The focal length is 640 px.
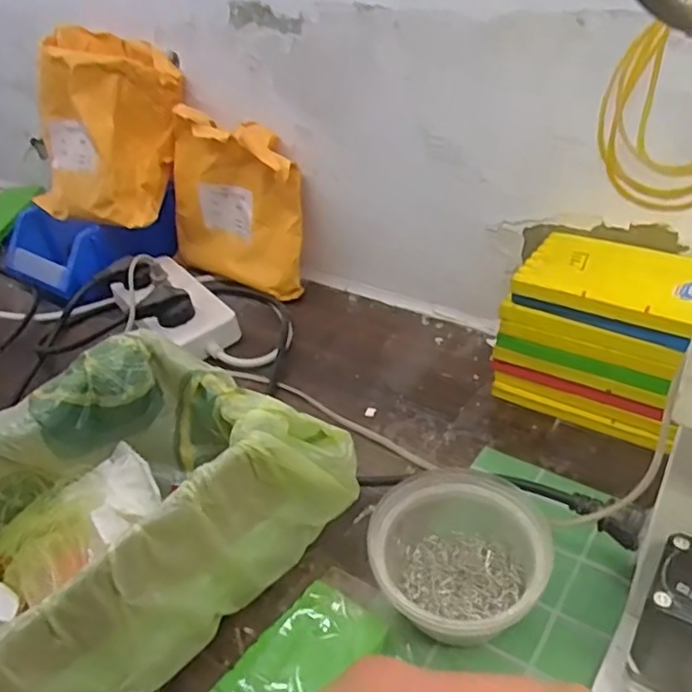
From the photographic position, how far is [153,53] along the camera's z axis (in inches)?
24.13

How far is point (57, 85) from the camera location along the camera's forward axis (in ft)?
1.970

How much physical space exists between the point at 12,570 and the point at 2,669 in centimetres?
8.3

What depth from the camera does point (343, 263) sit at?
0.648 m

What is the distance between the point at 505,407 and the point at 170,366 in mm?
257

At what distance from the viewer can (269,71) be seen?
0.567 metres

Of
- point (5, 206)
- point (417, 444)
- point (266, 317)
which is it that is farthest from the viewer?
point (5, 206)

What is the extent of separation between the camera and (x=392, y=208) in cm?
58.6

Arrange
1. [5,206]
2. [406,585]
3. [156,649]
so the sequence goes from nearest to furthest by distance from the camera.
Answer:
[156,649] → [406,585] → [5,206]

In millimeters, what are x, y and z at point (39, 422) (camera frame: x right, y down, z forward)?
(-183, 46, 382)

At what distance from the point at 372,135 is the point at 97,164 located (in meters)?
0.276

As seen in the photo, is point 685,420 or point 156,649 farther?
point 156,649

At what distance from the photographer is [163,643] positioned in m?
0.337

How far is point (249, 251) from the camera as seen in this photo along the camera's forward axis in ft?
2.185

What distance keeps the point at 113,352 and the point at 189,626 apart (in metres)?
0.175

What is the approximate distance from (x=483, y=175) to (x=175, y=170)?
0.330 m

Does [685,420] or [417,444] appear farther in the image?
[417,444]

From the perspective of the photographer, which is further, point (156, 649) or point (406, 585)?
point (406, 585)

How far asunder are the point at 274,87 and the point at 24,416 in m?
0.360

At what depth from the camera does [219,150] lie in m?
0.612

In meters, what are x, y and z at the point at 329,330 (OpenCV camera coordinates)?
(-0.015, -0.015, 0.611)

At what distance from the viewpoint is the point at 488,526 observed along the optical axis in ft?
1.303

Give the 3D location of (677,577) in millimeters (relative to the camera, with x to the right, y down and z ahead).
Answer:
(135, 94, 261)
